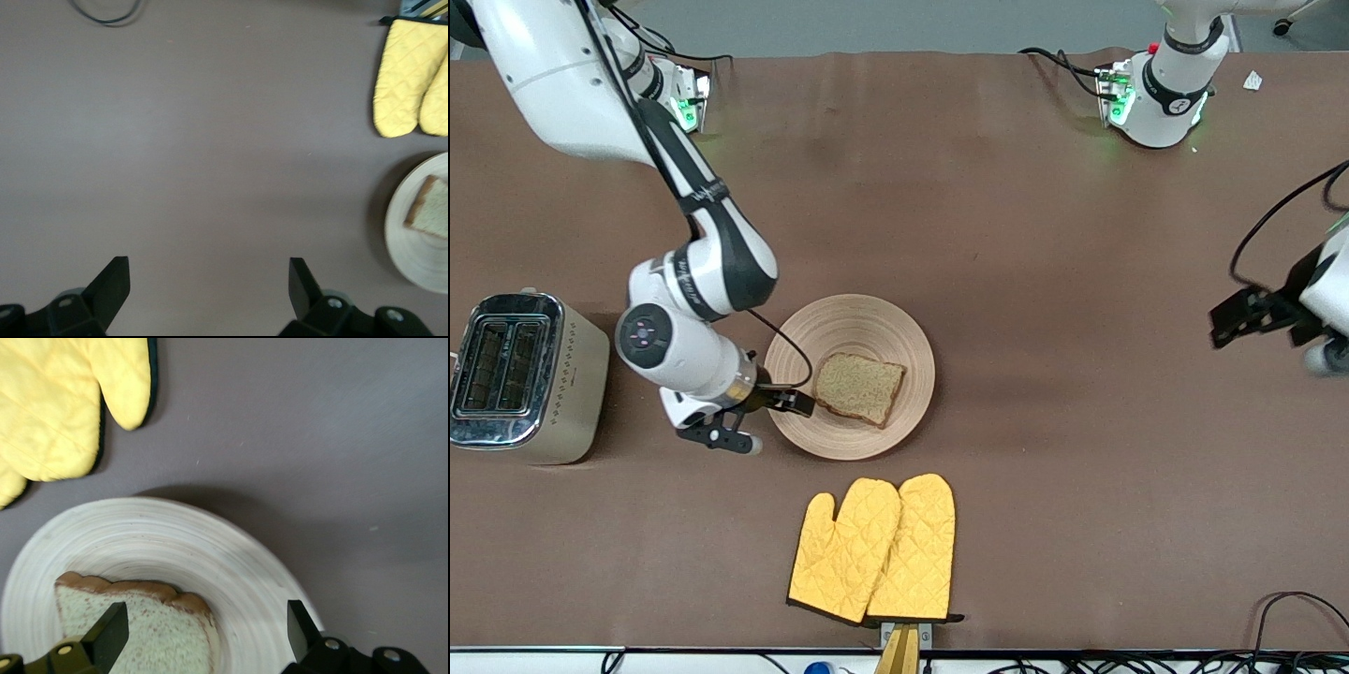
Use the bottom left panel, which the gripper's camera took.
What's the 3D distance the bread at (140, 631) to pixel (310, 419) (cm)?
approx. 21.3cm
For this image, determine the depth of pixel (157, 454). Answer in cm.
approx. 22.7cm
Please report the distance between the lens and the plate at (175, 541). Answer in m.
approx. 0.203m
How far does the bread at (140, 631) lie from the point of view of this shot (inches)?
approx. 8.6in
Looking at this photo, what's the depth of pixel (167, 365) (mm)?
approx. 212mm
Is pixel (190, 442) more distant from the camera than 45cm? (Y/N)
N
